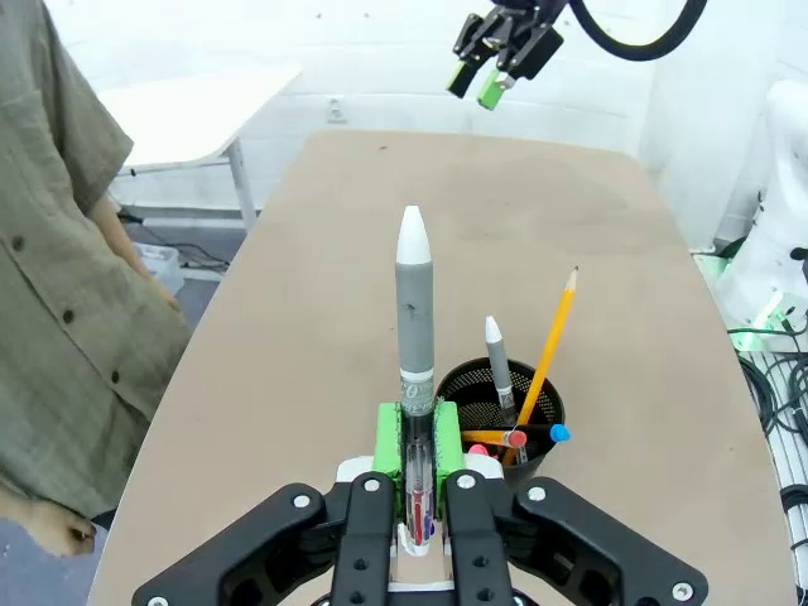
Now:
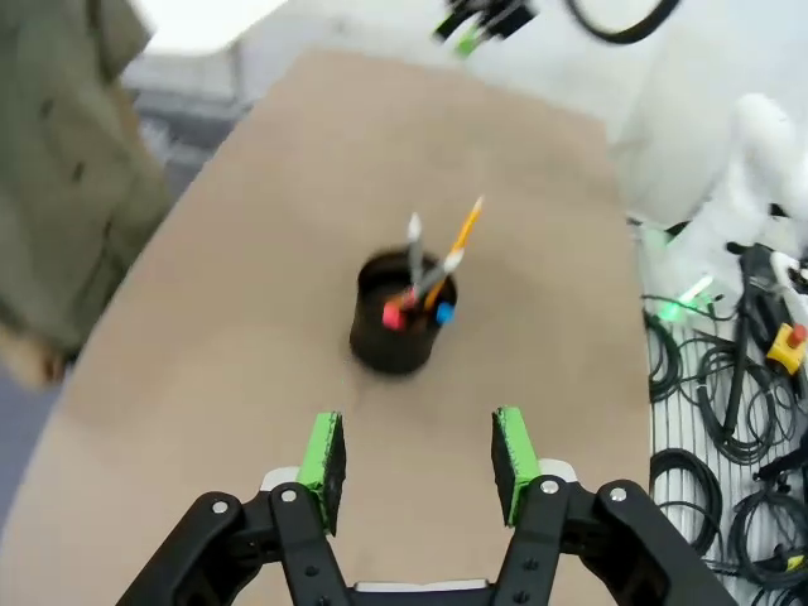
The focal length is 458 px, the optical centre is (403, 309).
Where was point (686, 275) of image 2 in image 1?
[754, 298]
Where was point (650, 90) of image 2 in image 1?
[655, 109]
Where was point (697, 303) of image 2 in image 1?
[771, 324]
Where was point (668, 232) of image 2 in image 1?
[720, 256]
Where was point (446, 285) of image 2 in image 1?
[544, 396]
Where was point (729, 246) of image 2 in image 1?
[792, 253]
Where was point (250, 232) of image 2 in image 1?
[280, 362]
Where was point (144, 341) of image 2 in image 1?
[175, 514]
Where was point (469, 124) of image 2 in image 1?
[498, 187]
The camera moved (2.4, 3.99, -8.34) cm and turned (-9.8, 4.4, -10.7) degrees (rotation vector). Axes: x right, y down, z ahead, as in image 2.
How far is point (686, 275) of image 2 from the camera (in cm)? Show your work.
Same point in image 1: (754, 298)
Lens distortion: too large to triangulate
Depth ≈ 69.6 cm
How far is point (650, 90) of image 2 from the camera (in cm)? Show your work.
Same point in image 1: (655, 109)
Lens distortion: too large to triangulate
Depth ≈ 137.4 cm
